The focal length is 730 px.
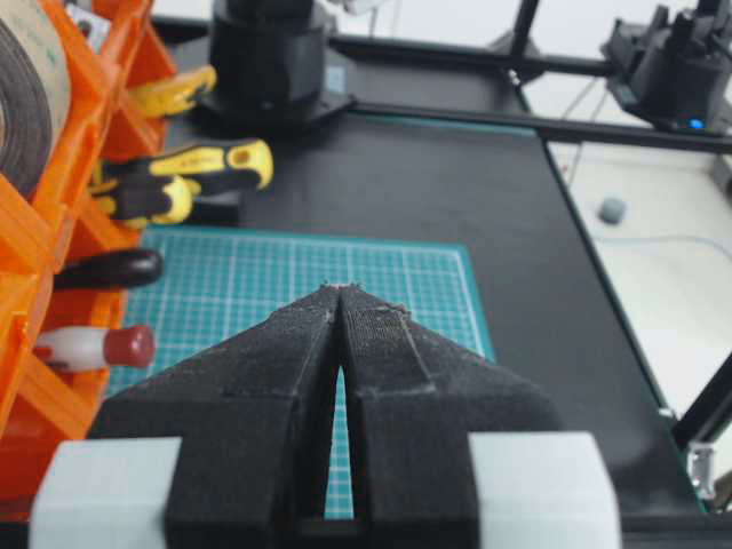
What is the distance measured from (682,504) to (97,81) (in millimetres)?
439

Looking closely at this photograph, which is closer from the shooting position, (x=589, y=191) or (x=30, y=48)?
(x=30, y=48)

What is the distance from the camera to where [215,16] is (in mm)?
715

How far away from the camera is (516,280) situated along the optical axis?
2.064 ft

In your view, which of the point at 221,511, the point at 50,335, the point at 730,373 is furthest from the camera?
the point at 730,373

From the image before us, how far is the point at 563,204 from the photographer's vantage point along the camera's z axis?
2.392 ft

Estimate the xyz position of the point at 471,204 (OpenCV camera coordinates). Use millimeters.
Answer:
(115, -64, 704)

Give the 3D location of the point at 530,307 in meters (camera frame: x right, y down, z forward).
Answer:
(0.148, 0.031, 0.607)

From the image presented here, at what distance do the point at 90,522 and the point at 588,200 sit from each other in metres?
2.191

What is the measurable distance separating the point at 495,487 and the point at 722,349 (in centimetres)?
190.7

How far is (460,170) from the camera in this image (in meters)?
0.744

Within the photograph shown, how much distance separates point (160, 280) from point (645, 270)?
164.4 centimetres

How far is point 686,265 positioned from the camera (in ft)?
6.444

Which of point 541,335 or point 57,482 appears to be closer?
point 57,482

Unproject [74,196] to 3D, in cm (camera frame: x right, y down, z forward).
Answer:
(-10.2, -2.7, 26.6)

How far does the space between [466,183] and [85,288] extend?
0.462 meters

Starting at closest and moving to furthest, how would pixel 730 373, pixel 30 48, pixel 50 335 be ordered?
pixel 30 48
pixel 50 335
pixel 730 373

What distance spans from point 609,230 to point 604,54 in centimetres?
111.8

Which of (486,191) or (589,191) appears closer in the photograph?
(486,191)

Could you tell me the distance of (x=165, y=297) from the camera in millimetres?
552

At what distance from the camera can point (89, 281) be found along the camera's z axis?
342 mm

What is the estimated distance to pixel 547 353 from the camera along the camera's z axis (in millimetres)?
569

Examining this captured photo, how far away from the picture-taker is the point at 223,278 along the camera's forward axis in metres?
0.576
